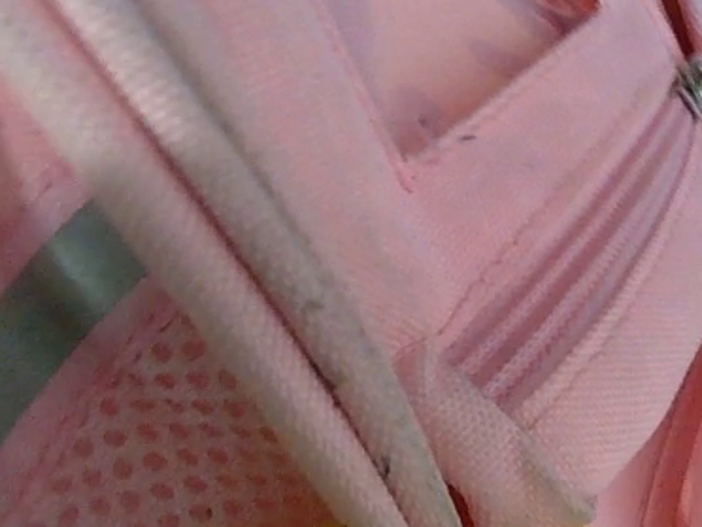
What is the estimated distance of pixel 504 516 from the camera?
74 mm

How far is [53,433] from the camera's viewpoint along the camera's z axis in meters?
0.09

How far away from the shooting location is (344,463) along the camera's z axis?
0.209 feet

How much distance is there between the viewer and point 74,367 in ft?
0.28

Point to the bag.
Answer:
[599,250]

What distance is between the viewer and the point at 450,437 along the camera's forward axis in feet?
0.24

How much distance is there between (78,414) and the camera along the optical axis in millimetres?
86

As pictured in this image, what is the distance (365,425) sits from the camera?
6.5cm
